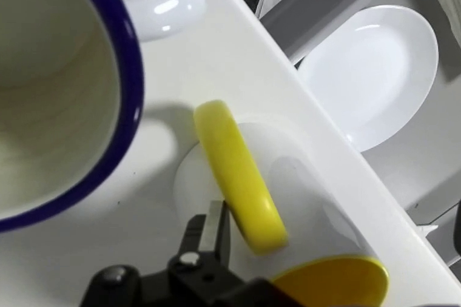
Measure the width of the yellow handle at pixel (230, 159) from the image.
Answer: 1.6 centimeters
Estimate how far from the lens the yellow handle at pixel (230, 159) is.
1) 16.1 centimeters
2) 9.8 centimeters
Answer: 1
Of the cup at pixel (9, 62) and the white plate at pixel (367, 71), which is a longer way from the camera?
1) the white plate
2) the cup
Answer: 1
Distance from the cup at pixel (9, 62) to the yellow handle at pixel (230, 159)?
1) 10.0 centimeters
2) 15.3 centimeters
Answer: 1
